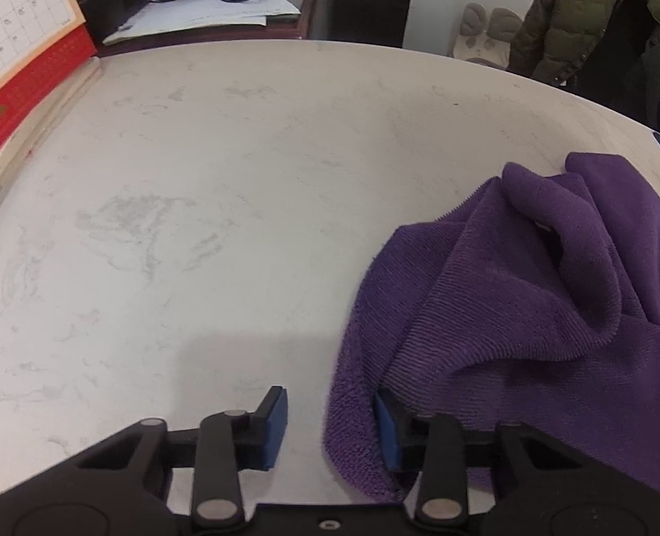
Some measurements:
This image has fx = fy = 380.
What is the depth value of pixel x=276, y=238?
A. 222 mm
B. 143 mm
C. 345 mm
D. 535 mm
Answer: A.
Could you estimate how far pixel x=519, y=151 is from the camera?
A. 291 mm
B. 169 mm
Answer: A.
How far is pixel x=384, y=402 from me, looking through this camera?
A. 127 mm
B. 74 mm
Answer: A.
If I'm looking through this camera, how far away is pixel x=435, y=130?
A. 292 mm
B. 136 mm
Answer: A.
Estimate depth: pixel x=205, y=267.
A. 128 mm
B. 209 mm
Answer: B.
So is pixel x=139, y=61 further from the camera than 790 mm, would you say?
A. No
B. Yes
Answer: A.
